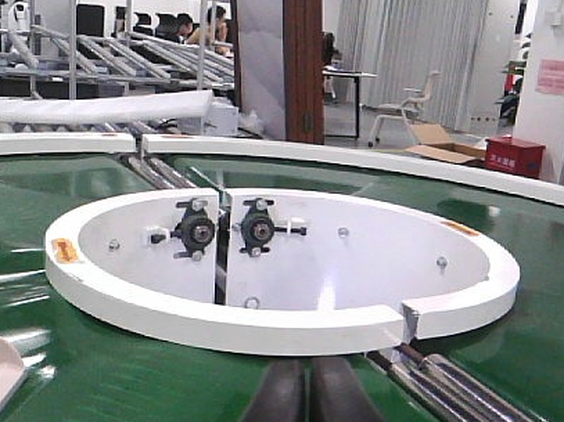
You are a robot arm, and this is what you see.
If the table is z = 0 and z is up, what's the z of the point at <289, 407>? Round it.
27cm

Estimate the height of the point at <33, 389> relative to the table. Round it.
0cm

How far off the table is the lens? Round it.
32cm

